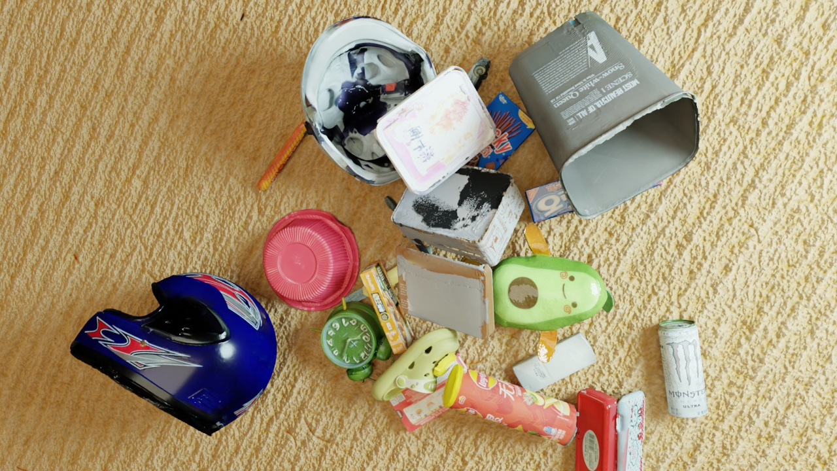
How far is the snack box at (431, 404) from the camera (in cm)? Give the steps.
Opposite edges: (397, 414), (466, 366)
Real span ≈ 15.1 cm
Span in pixels = sqrt((466 - 397)^2 + (414 - 366)^2) = 84 px
Focal length ≈ 600 px
Distance from the camera = focal length * real span / span in pixels = 600 * 15.1 / 84 = 107.9 cm
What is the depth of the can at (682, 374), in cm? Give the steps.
Opposite edges: (676, 319), (689, 417)
Real span ≈ 15.7 cm
Span in pixels = sqrt((689 - 676)^2 + (417 - 319)^2) = 99 px
Distance from the camera = focal length * real span / span in pixels = 600 * 15.7 / 99 = 95.2 cm
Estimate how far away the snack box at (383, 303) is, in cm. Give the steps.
Opposite edges: (367, 267), (404, 350)
Real span ≈ 15.9 cm
Span in pixels = sqrt((404 - 367)^2 + (350 - 267)^2) = 91 px
Distance from the camera = focal length * real span / span in pixels = 600 * 15.9 / 91 = 104.8 cm
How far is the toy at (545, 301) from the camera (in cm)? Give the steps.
Opposite edges: (524, 231), (613, 306)
Real span ≈ 19.1 cm
Span in pixels = sqrt((613 - 524)^2 + (306 - 231)^2) = 116 px
Distance from the camera = focal length * real span / span in pixels = 600 * 19.1 / 116 = 98.8 cm
